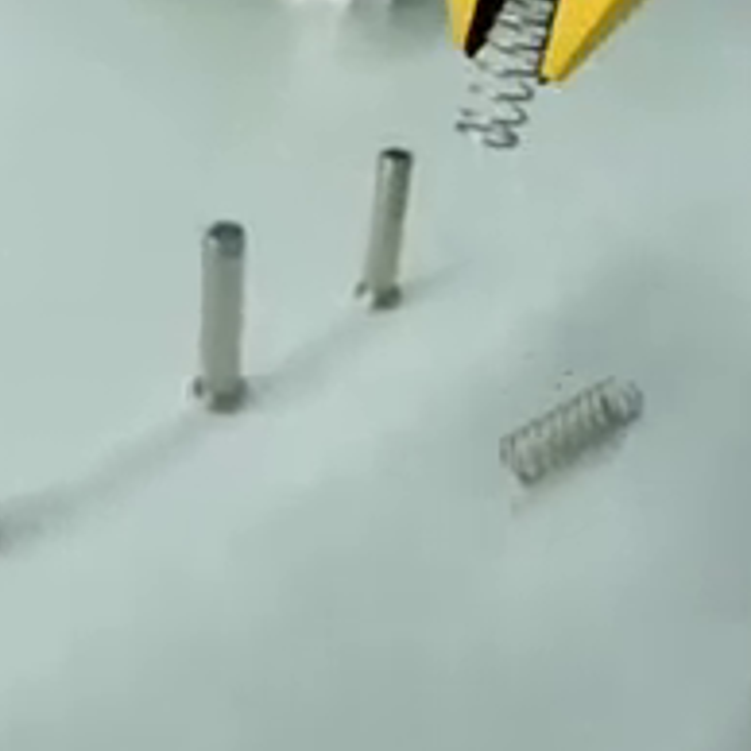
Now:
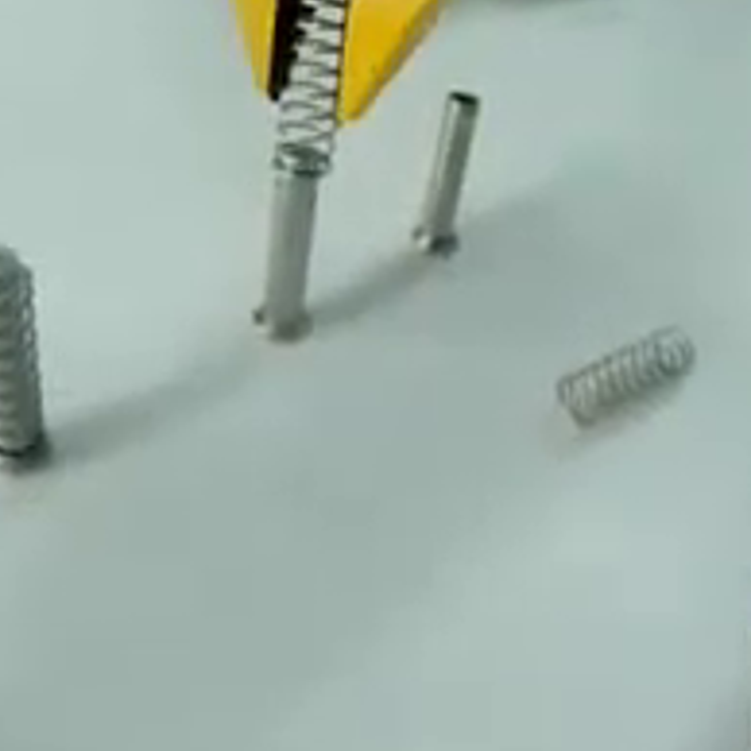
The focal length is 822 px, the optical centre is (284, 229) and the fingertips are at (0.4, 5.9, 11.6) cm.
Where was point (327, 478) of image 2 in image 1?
[267, 553]
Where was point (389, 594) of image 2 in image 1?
[330, 669]
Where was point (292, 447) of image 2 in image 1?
[232, 523]
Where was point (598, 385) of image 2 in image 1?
[541, 441]
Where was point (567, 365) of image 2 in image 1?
[510, 423]
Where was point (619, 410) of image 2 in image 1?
[566, 462]
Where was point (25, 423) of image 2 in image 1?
out of view
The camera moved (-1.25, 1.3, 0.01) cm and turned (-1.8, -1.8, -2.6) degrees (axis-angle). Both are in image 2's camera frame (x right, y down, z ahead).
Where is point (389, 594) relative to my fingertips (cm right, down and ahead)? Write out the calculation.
Same point in image 1: (330, 669)
Lens distortion: too large to triangulate
Depth by eye ≈ 17.1 cm
Right of the camera ≈ 2.4 cm
Down from the camera ≈ 8.2 cm
From the fingertips = (right, down, depth) - fingertips = (2.4, 8.2, 17.1) - (0.4, 5.9, 11.6) = (2.0, 2.3, 5.5) cm
Would closing now pinch that exact spot? no
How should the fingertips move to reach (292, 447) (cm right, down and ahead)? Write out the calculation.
Same point in image 1: (232, 523)
Lens distortion: too large to triangulate
Depth by eye ≈ 21.0 cm
Right of the camera = (x - centre x) * depth / focal length = (292 - 284) * 21.0 / 822 = 0.2 cm
Down from the camera = (y - centre y) * depth / focal length = (447 - 229) * 21.0 / 822 = 5.6 cm
From the fingertips = (right, down, depth) - fingertips = (0.2, 5.6, 21.0) - (0.4, 5.9, 11.6) = (-0.2, -0.3, 9.4) cm
Would closing now pinch that exact spot? no
